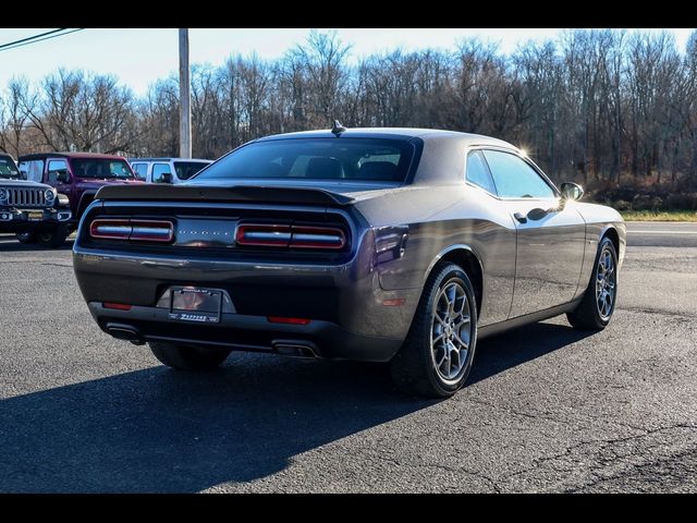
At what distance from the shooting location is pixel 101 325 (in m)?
4.58

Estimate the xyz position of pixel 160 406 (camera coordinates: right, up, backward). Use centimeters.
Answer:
(-101, -78, -445)

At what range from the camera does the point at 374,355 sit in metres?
4.21

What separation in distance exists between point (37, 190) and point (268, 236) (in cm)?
1289

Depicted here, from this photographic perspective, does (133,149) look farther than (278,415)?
Yes

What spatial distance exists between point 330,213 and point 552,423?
5.07ft

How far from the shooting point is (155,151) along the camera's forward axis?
77.6m

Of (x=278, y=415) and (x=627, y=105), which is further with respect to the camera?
(x=627, y=105)

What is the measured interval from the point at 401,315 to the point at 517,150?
2407mm

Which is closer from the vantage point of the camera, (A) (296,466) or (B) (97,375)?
(A) (296,466)

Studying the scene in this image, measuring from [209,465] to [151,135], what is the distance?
78.2m

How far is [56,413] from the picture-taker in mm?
4285

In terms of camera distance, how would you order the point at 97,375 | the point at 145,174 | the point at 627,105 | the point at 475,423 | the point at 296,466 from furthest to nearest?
1. the point at 627,105
2. the point at 145,174
3. the point at 97,375
4. the point at 475,423
5. the point at 296,466

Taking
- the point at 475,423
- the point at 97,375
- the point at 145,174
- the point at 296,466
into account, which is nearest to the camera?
the point at 296,466

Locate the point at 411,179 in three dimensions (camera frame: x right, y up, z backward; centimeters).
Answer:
(36, 47, -472)

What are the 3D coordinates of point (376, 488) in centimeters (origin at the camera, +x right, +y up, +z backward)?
(11, -88, -321)

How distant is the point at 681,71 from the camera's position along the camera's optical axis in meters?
66.2

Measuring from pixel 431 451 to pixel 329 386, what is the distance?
1.35 metres

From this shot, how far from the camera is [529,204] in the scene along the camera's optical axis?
5.73 metres

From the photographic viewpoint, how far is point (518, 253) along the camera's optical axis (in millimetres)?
5352

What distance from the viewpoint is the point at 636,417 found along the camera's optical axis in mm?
4273

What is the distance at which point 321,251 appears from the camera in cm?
398

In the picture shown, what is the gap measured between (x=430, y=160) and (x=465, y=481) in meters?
2.21
